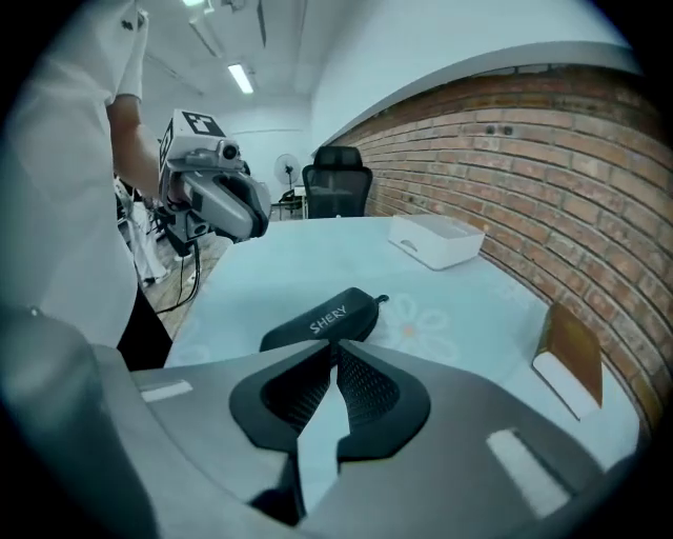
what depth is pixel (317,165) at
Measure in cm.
Pixel (317,165) sits about 101.6 cm away.

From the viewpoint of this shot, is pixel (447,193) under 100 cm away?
yes

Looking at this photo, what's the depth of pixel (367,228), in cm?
Depth: 59.0 cm.

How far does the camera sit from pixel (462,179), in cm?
The camera is 49.4 cm from pixel (462,179).

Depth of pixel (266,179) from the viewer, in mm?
Somewhere near 3567 mm.

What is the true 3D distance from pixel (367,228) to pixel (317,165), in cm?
roughly 75.2 cm

